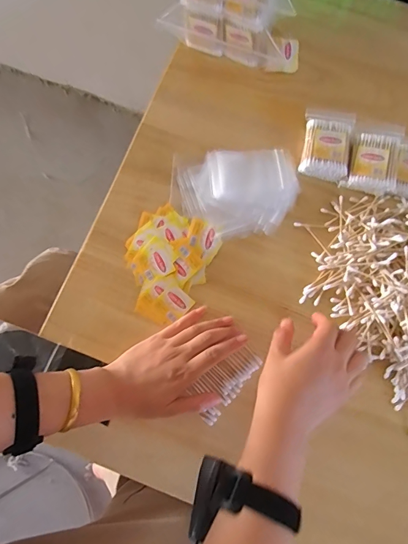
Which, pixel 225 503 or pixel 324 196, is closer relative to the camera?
pixel 225 503

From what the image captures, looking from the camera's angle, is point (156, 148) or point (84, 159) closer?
point (156, 148)

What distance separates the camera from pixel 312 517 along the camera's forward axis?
1.383 ft

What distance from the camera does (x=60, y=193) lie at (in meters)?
1.083

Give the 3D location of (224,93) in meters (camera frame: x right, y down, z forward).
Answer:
(0.029, -0.255, 0.568)

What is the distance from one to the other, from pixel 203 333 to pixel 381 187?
0.968ft

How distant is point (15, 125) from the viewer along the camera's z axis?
44.74 inches

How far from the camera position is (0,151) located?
1146mm

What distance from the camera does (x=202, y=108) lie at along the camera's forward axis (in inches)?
22.12

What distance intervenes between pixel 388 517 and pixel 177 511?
0.234 metres

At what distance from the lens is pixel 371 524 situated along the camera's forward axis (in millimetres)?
432

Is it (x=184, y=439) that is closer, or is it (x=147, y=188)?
(x=184, y=439)

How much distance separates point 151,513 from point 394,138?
55.4 cm

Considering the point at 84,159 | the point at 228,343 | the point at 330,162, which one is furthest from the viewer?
the point at 84,159

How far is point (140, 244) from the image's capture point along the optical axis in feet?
1.676

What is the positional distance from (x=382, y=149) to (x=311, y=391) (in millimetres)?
333

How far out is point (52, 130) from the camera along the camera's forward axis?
3.766 ft

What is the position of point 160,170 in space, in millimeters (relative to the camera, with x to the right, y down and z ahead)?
(-60, -140, 544)

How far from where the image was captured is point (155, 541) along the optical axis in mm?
420

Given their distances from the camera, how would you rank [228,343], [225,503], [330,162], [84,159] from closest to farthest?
[225,503], [228,343], [330,162], [84,159]

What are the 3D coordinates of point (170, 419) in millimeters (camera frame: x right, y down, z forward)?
(-40, 179, 472)

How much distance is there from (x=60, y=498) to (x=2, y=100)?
3.547 feet

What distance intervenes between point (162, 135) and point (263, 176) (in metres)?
0.155
